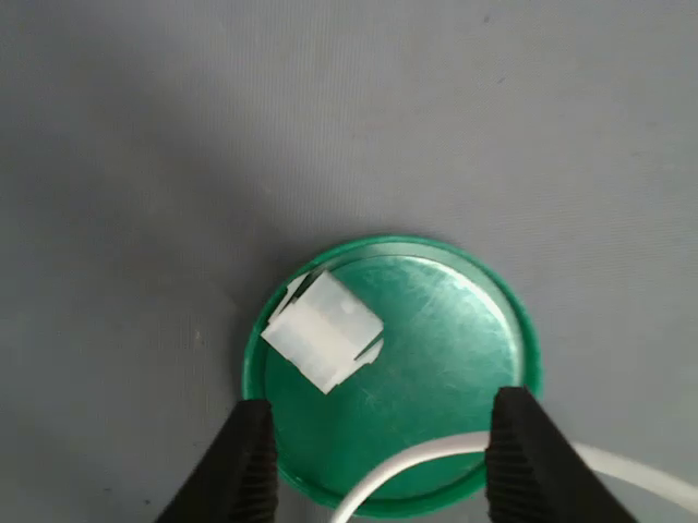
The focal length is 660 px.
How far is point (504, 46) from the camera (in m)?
0.18
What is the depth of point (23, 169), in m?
0.19
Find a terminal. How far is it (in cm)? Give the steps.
Pixel: (325, 329)
Edges: (286, 295), (361, 365)
Span in the image = √((361 - 286)² + (365 - 295)²) = 103 px
Actual span ≈ 3.1 cm
Depth = focal length · actual span / span in the image = 660 · 3.1 / 103 = 19.9 cm
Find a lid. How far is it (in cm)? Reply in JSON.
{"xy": [458, 327], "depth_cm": 19.9}
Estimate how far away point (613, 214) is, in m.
0.20
